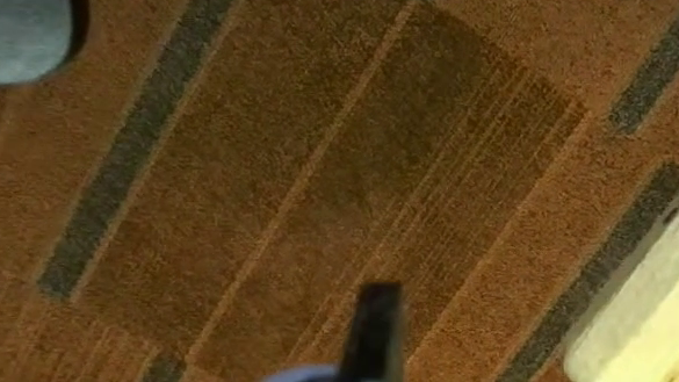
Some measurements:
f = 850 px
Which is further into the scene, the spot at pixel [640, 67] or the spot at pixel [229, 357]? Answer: spot at pixel [229, 357]
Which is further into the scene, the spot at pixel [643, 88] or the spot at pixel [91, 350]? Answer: spot at pixel [91, 350]
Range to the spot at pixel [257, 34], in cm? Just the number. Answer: 107.9
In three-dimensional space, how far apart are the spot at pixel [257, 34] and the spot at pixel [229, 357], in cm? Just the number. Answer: 46.4
